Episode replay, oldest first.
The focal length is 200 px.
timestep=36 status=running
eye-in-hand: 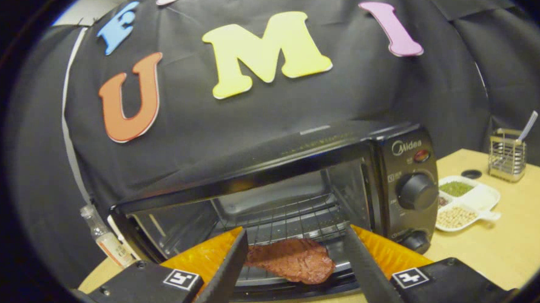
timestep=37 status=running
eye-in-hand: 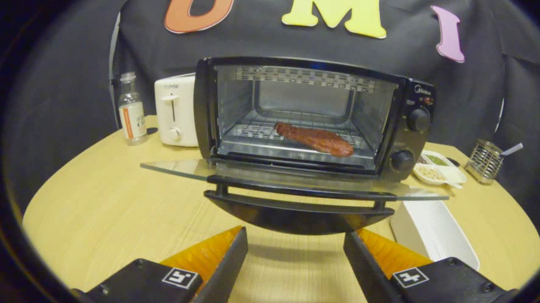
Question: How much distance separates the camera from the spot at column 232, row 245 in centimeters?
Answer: 11.2 cm

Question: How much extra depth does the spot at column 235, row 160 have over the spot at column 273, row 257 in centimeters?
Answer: 12.3 cm

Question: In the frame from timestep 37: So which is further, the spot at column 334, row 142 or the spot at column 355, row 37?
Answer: the spot at column 355, row 37

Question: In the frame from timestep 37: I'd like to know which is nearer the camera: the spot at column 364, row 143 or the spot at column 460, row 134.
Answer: the spot at column 364, row 143

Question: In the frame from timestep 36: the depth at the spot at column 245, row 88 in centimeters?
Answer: 49.8 cm

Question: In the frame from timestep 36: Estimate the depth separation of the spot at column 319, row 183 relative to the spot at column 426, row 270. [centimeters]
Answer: 29.8 cm

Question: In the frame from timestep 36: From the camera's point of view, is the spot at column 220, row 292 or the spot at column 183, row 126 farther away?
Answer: the spot at column 183, row 126

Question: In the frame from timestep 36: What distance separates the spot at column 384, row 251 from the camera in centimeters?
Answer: 8.7 cm

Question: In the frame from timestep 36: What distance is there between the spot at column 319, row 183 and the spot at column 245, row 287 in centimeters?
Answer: 24.5 cm

